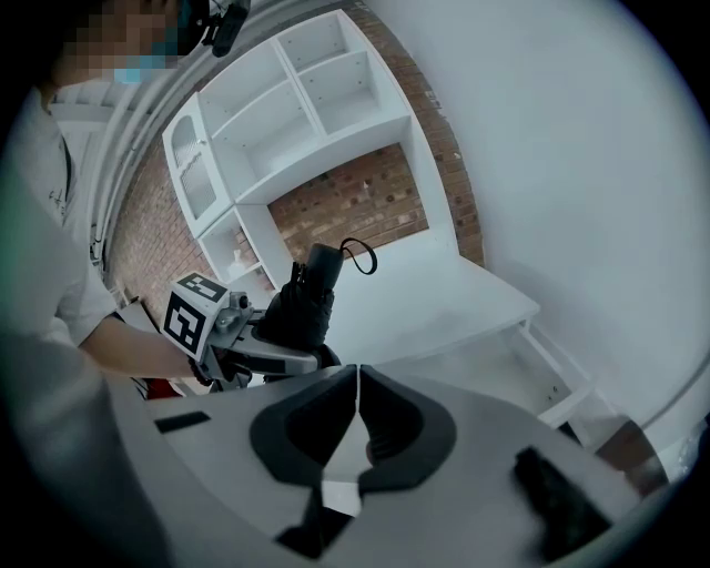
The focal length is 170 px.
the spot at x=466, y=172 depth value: 681mm
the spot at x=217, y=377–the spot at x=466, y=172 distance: 1130mm
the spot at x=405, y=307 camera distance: 415mm
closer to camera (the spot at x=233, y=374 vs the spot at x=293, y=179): The spot at x=233, y=374
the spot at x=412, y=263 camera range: 633mm
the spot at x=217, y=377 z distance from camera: 143mm
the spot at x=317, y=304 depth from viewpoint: 184mm
